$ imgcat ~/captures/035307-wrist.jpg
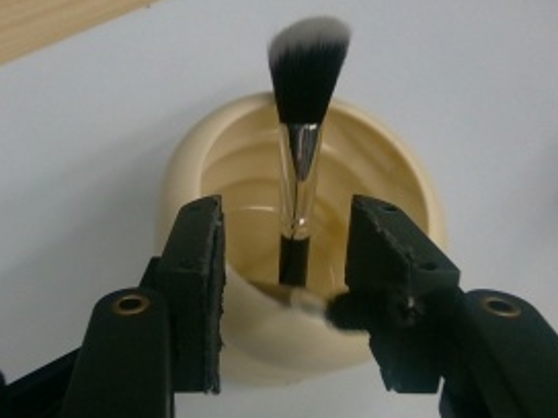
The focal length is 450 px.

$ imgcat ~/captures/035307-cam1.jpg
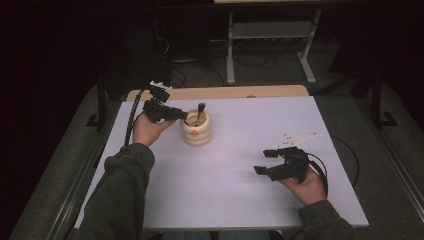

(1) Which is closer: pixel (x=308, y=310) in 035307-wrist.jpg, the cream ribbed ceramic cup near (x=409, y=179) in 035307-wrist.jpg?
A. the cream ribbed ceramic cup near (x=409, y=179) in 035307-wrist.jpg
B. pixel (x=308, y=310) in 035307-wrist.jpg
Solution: B
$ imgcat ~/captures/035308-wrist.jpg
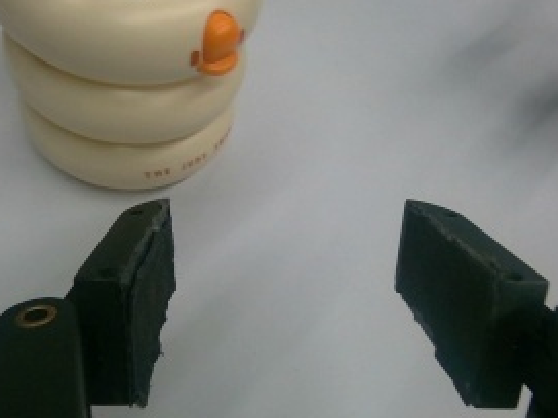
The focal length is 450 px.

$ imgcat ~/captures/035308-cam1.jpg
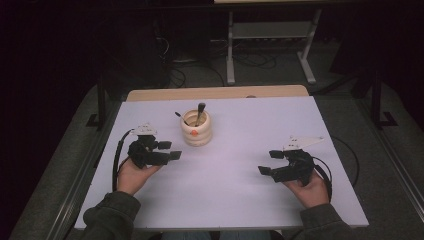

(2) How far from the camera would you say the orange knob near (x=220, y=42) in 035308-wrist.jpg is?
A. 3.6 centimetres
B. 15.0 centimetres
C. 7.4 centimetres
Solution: B
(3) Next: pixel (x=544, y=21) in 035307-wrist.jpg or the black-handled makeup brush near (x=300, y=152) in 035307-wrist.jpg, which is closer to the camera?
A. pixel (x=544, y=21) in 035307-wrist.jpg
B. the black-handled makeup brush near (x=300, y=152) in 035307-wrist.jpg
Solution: B
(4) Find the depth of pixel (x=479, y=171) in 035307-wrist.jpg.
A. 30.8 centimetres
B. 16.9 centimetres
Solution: A
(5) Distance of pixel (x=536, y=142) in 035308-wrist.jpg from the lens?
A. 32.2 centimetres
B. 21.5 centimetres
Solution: A
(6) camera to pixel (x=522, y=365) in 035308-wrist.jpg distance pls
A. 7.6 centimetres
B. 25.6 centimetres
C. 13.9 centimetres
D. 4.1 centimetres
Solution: A
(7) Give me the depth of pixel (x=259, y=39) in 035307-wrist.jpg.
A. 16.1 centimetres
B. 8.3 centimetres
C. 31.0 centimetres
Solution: C
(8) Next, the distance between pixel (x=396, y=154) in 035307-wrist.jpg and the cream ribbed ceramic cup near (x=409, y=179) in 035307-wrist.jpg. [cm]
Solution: 1.0 centimetres
